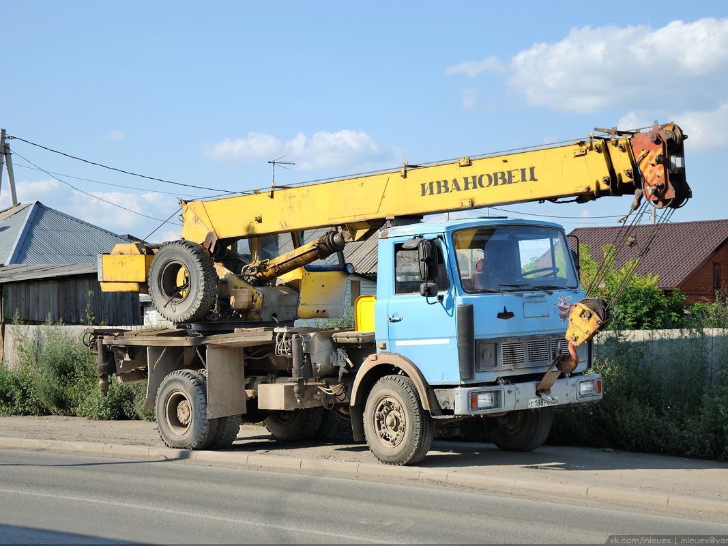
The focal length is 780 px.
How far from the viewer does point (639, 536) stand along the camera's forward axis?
20.6 feet

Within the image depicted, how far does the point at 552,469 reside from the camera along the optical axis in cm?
921

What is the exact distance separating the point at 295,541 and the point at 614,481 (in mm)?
3848

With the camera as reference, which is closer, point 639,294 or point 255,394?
point 255,394

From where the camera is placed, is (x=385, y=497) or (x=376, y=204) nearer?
(x=385, y=497)

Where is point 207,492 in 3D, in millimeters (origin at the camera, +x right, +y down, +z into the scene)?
(-1696, 2381, 8501)

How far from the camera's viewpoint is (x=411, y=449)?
9148 millimetres

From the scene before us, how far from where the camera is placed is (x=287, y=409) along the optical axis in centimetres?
1053

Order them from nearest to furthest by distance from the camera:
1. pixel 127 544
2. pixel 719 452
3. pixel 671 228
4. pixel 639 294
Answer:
pixel 127 544 < pixel 719 452 < pixel 639 294 < pixel 671 228

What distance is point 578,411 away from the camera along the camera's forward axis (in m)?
11.0

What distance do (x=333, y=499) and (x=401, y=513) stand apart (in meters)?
0.98

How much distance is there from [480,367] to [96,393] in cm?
1020

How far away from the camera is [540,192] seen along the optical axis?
9300 mm

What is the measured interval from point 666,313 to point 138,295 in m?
17.5

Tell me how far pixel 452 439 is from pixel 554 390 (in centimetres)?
313

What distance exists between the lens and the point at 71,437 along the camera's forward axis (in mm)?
13388

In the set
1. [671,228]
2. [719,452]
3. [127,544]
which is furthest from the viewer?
[671,228]

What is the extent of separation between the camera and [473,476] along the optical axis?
342 inches

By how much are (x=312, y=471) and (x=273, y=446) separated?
7.70ft

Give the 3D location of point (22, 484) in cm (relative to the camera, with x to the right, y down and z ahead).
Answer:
(-394, 245, 908)

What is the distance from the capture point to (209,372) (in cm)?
1124

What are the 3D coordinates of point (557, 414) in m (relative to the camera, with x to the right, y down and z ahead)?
(2.79, 2.05, 11.24)

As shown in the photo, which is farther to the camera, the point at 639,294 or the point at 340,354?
the point at 639,294
